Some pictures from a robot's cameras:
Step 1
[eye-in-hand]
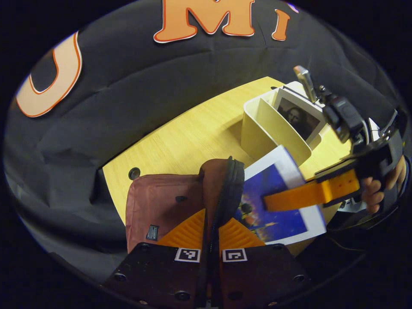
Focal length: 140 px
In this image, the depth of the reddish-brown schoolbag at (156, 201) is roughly thirty-two centimetres.
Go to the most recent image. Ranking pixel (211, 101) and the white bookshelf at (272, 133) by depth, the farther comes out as pixel (211, 101).
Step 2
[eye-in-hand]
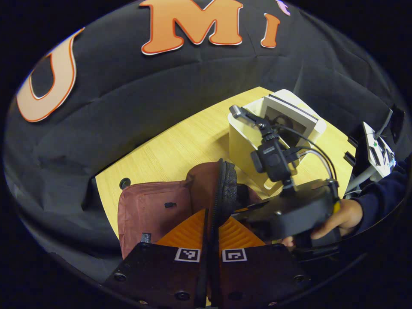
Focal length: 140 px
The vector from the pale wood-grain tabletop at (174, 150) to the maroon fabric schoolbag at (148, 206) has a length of twenty-seven centimetres.
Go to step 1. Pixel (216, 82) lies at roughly forty-nine centimetres from the camera.
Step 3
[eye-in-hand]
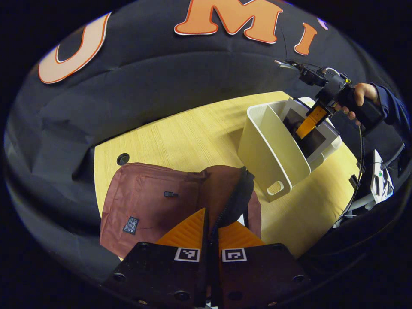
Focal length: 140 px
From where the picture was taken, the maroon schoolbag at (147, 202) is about twenty-nine centimetres away.
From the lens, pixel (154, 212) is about twenty-eight centimetres away.
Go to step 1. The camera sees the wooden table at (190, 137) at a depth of fifty-two centimetres.
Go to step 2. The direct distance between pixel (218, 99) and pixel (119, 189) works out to sixty-four centimetres.
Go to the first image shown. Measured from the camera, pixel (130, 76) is twenty-six centimetres away.
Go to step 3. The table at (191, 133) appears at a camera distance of fifty-one centimetres.
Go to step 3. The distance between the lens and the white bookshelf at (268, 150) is twenty-eight centimetres.
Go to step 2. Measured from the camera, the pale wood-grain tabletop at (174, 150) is fifty-two centimetres away.
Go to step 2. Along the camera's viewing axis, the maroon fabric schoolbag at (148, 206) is thirty-two centimetres out.
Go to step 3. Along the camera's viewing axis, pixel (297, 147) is twenty-nine centimetres out.
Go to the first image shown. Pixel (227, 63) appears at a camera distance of forty-one centimetres.
